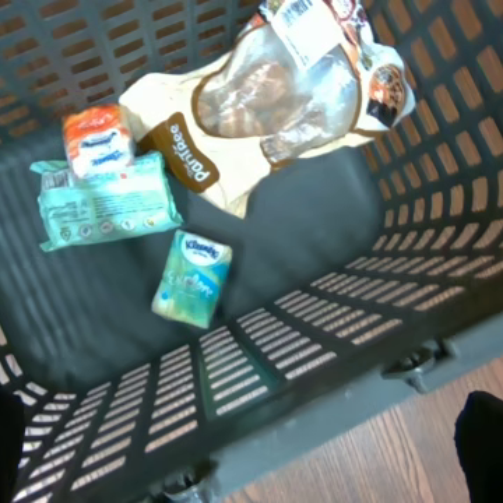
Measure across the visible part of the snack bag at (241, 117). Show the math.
Actual span ~ 18.8 cm
Edges: (168, 164), (372, 36)
Span in the image = sqrt((372 - 168)**2 + (164 - 36)**2) = 241 px
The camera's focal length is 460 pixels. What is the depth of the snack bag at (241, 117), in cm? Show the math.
Distance = focal length * actual span / span in the image = 460 * 18.8 / 241 = 35.9 cm
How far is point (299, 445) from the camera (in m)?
0.175
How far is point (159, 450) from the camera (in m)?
0.198
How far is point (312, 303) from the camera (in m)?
0.343
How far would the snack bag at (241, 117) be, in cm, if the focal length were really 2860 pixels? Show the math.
Distance = focal length * actual span / span in the image = 2860 * 18.8 / 241 = 223.1 cm
